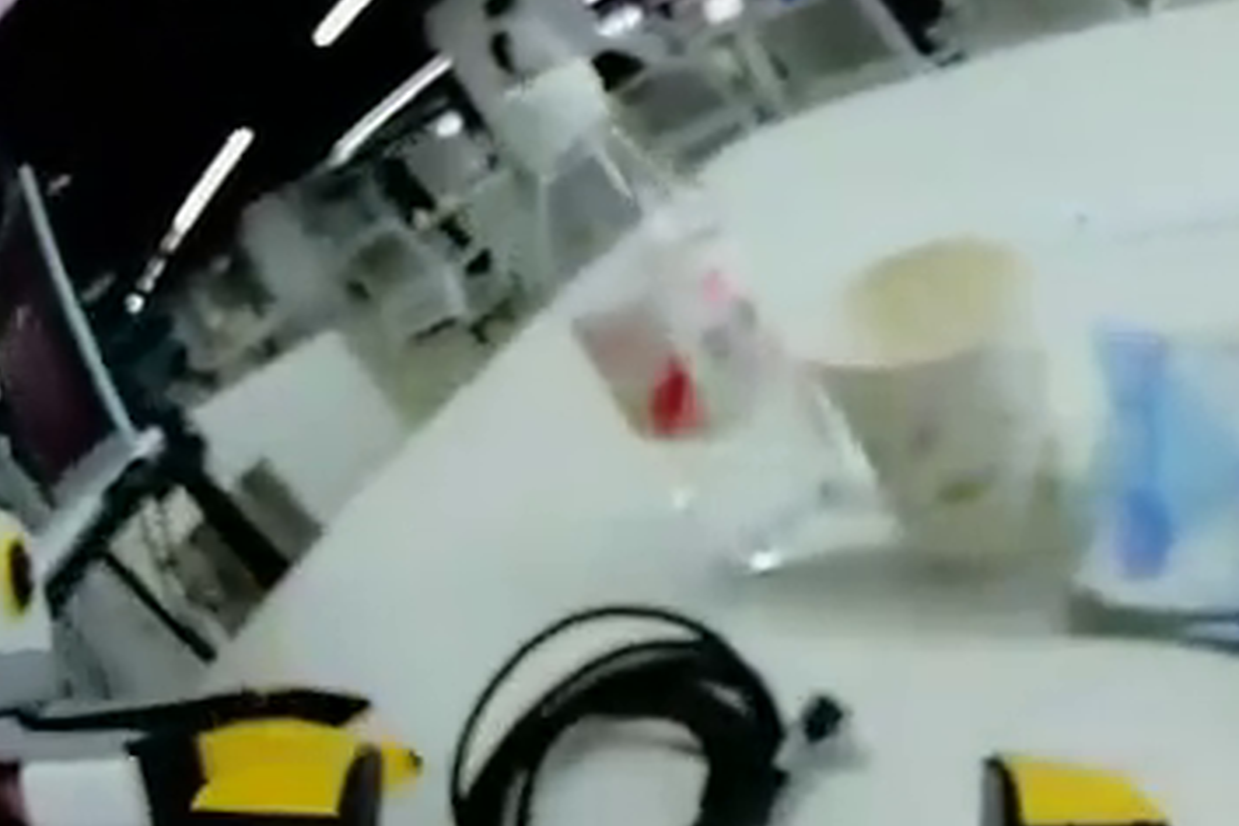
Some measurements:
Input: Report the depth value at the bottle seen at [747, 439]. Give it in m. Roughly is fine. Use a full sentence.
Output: In camera coordinates, the bottle seen at [747, 439] has a depth of 0.22 m.
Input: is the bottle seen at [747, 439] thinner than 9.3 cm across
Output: Yes.
